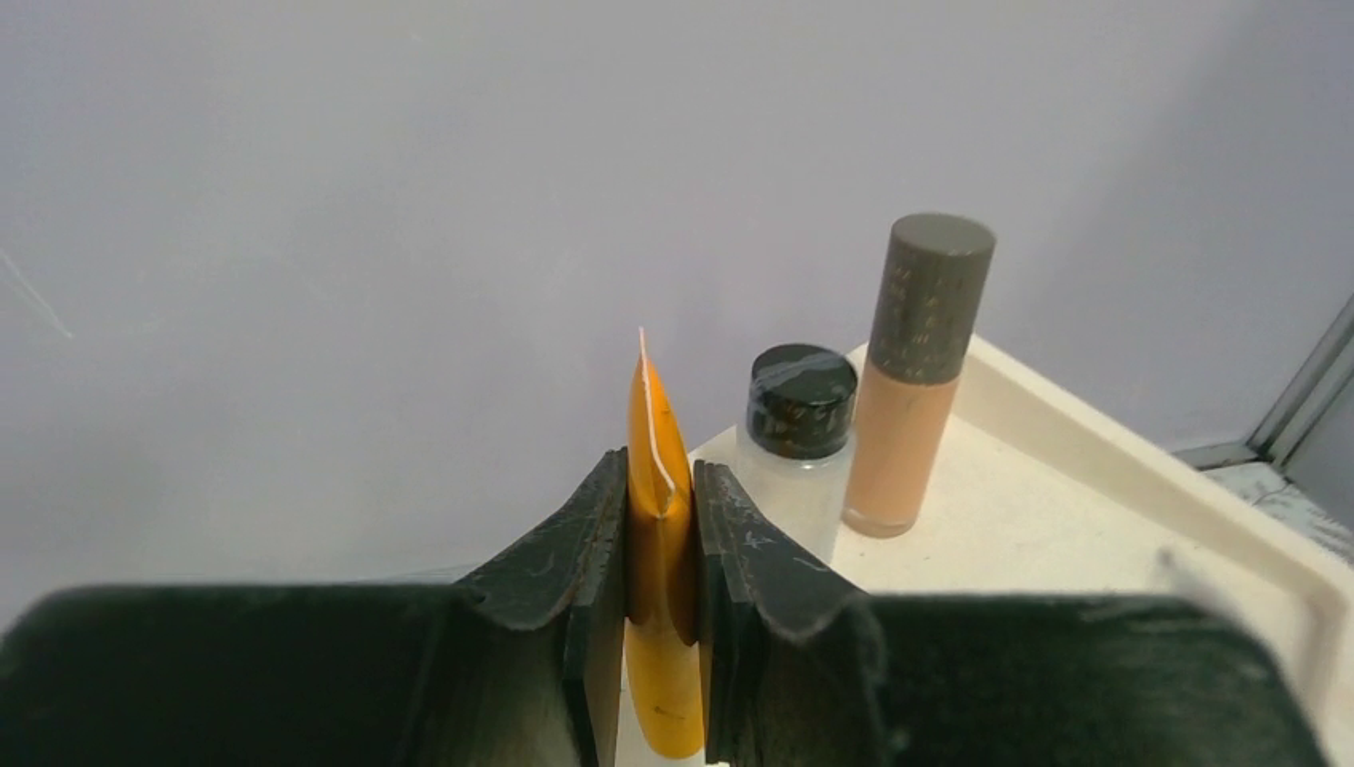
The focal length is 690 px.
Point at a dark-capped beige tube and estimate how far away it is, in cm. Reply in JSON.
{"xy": [942, 246], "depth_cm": 19.5}
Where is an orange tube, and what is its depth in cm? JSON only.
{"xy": [660, 542], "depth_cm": 11.3}
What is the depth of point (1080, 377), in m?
0.581
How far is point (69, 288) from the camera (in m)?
0.360
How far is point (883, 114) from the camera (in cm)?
40.3
